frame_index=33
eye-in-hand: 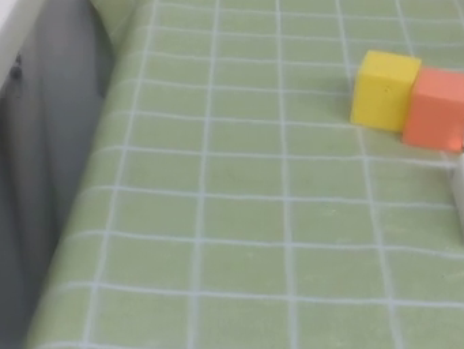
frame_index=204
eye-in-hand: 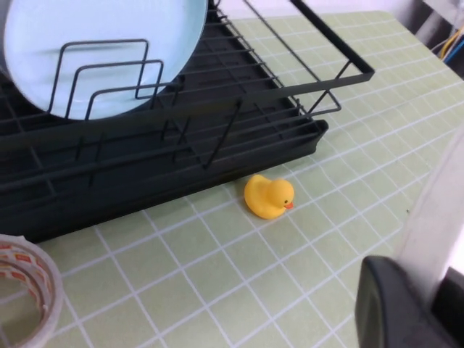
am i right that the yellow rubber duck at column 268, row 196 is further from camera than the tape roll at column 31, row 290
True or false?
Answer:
True
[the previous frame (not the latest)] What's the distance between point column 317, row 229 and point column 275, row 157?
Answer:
7 centimetres
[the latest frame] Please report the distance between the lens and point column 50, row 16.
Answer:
37 centimetres
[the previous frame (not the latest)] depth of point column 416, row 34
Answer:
65 centimetres
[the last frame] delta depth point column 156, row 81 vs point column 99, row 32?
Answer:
6 centimetres
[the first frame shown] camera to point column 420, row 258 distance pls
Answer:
43 centimetres
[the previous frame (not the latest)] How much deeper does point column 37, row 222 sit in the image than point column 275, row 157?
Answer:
37 centimetres
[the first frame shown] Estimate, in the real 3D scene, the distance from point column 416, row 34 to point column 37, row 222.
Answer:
45 centimetres
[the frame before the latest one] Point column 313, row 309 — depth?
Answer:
40 centimetres
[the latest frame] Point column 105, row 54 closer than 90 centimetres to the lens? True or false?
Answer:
True
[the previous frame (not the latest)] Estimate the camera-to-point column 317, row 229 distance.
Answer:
45 centimetres
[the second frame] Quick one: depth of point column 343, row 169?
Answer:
58 centimetres
